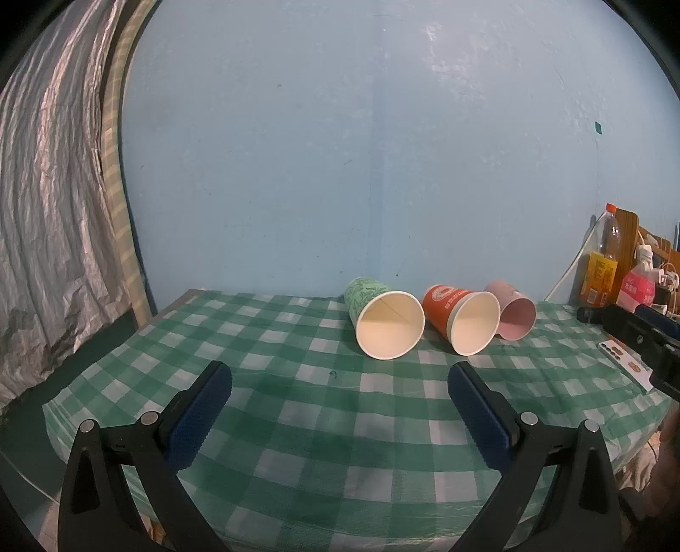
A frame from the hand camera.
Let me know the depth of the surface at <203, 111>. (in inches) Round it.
roughly 14 in
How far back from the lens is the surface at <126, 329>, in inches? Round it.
roughly 16 in
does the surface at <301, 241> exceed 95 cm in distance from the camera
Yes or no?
no
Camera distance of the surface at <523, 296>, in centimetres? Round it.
roughly 32 cm
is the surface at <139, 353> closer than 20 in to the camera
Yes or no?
yes
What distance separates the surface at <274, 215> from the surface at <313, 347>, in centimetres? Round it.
roughly 24 cm
